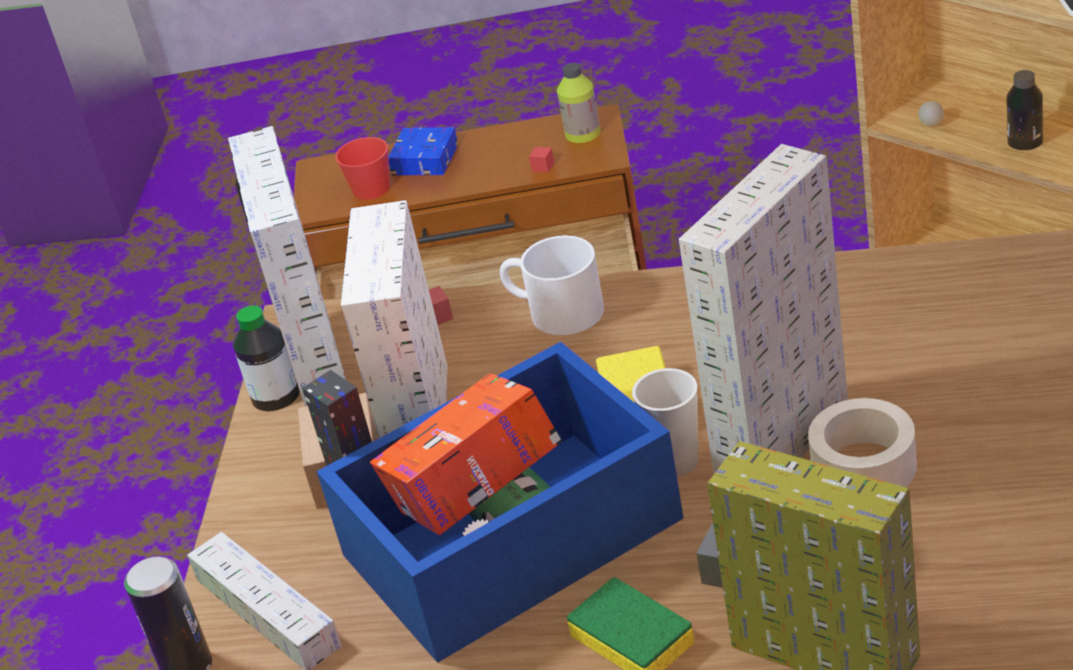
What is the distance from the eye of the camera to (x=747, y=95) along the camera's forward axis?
162.37 inches

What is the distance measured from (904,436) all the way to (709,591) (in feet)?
0.850

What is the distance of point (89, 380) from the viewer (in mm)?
3703

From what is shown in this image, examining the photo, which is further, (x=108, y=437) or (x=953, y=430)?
(x=108, y=437)

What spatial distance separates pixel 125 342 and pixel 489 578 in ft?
6.752

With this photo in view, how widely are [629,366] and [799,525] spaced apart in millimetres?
499

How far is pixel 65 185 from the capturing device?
4.021 metres

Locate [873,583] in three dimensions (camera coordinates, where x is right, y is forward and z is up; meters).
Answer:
(0.291, 1.677, -0.215)

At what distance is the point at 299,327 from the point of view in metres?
2.112

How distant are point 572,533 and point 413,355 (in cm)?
26.6

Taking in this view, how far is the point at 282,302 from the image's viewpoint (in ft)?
6.852

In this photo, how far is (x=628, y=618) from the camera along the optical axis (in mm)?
1862

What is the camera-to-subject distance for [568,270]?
7.618ft

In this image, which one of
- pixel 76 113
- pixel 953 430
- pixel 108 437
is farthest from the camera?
pixel 76 113

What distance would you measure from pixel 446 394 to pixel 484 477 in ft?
1.077

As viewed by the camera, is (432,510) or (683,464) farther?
(683,464)

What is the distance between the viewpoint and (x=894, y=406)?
6.589 feet

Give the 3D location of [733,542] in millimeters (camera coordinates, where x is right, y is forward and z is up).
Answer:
(177, 1749, -187)

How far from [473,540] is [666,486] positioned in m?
0.227

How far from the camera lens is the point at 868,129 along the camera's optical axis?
2.950 metres

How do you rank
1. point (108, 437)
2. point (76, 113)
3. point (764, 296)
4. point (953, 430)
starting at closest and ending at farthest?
point (764, 296) < point (953, 430) < point (108, 437) < point (76, 113)

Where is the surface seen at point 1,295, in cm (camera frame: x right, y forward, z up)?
(-110.2, 399.0, 8.2)
